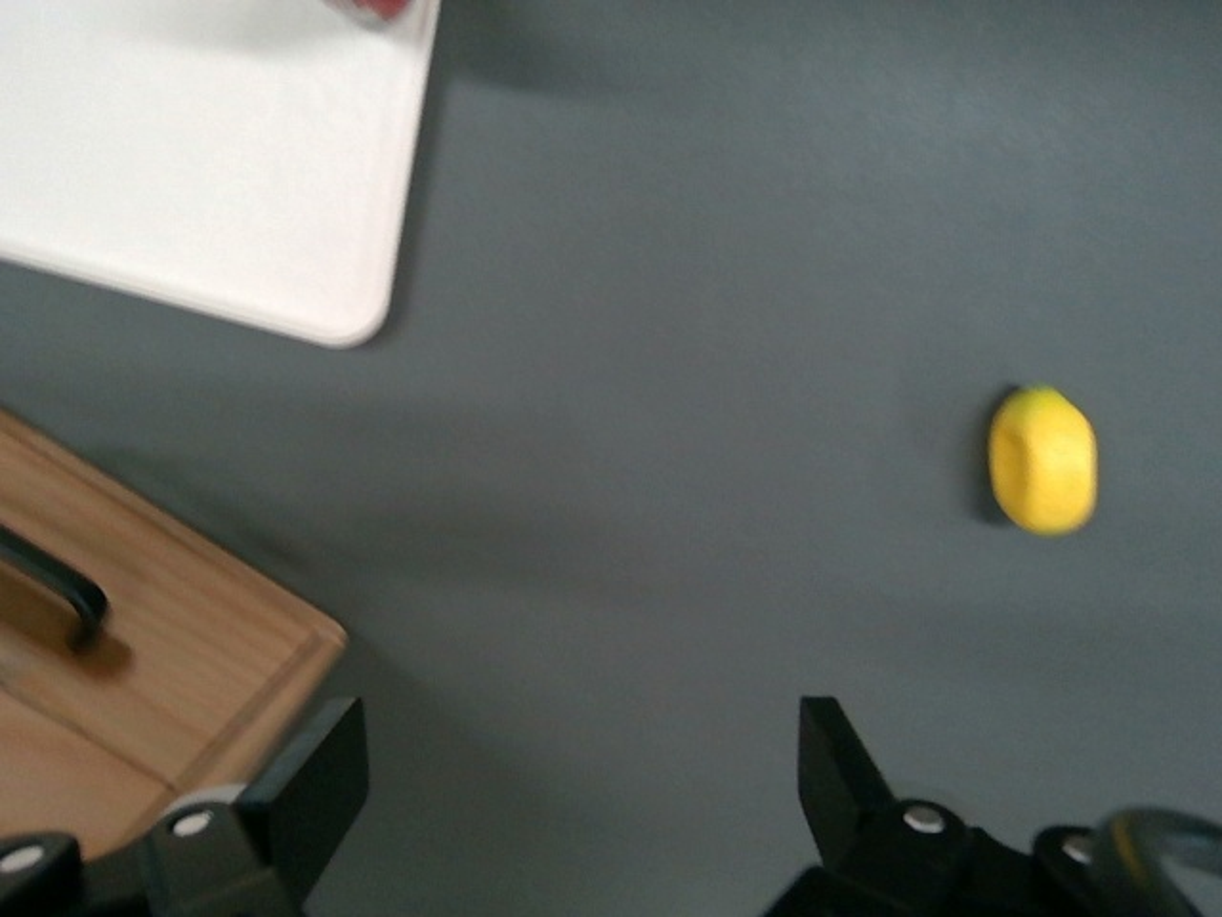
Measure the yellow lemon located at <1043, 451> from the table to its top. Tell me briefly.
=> I'd say 5.3 cm.
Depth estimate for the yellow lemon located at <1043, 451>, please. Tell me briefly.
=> Its depth is about 39.8 cm.
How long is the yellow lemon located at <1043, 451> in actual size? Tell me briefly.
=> Estimated 8.2 cm.
